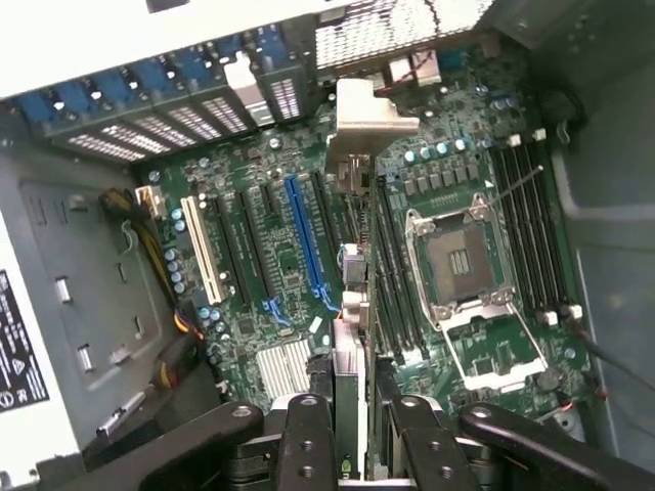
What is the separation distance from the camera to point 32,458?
7.49 inches

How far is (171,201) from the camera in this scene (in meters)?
0.324

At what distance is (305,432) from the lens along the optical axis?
8.8cm

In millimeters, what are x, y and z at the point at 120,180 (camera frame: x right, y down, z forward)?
(-155, -52, 300)

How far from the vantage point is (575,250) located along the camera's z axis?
1.057 feet

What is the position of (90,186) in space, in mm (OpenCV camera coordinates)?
(-154, -42, 260)

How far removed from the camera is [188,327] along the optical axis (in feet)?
0.955

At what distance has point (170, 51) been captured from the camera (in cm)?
17.2

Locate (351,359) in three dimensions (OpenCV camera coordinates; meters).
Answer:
(0.009, 0.038, 0.139)

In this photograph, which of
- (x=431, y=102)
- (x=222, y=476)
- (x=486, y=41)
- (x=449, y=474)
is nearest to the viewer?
(x=449, y=474)

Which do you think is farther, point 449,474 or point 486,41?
point 486,41

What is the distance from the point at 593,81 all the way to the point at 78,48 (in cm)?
29.6

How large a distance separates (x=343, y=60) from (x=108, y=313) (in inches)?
8.88

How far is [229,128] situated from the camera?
29.4cm

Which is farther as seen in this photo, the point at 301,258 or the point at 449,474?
the point at 301,258

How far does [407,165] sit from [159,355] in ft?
0.761

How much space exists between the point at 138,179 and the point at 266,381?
0.193m

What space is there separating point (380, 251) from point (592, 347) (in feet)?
0.602

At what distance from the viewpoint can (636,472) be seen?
0.076m

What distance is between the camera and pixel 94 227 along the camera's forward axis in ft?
0.830

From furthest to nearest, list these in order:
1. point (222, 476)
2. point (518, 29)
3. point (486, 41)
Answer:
point (486, 41)
point (518, 29)
point (222, 476)

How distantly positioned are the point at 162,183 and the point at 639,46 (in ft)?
1.073

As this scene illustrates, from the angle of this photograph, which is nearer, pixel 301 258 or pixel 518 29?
pixel 518 29
